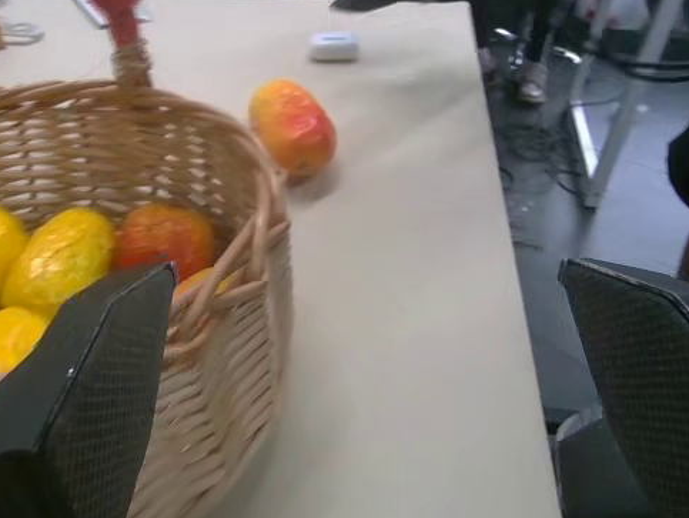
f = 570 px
By what amount is the spot at pixel <537, 411> deeper than the spot at pixel <397, 510>? A rough figure will do.
Roughly 4 centimeters.
Straight-line distance, the spot at pixel <380, 445> to the spot at pixel <323, 189>? A rough figure will do.
Approximately 19 centimeters.
Which one is more in the foreground, the spot at pixel <380, 445> or the spot at pixel <177, 424>?
That's the spot at pixel <177, 424>.
Which sits further from the lens, the spot at pixel <310, 410> or the spot at pixel <427, 179>?
It would be the spot at pixel <427, 179>.
In this picture, how far from the camera is the spot at pixel <323, 189>? A rough figure will do.
Approximately 38 centimeters.
Please compute the straight-line distance between the spot at pixel <427, 179> and the spot at pixel <310, 410>. A rough figure will do.
Roughly 21 centimeters.
